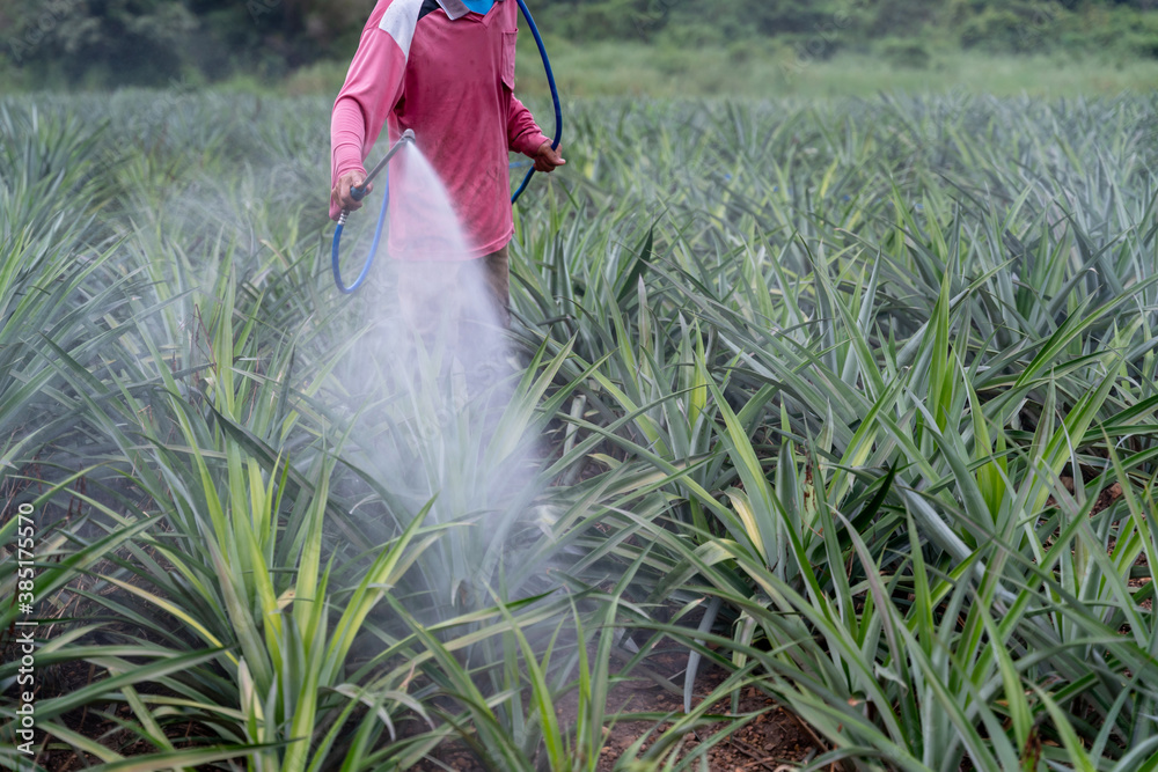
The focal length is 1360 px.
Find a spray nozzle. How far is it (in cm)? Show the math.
Position in the image: (382, 163)
Edge pixels: (352, 198), (413, 130)
Apparent span = sqrt((413 - 352)^2 + (198 - 130)^2) = 91 px
True span ≈ 25.0 cm
Distance = focal length * true span / apparent span = 1360 * 25.0 / 91 = 373.6 cm
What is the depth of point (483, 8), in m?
4.072
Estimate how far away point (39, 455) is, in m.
3.870
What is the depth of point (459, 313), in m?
4.445
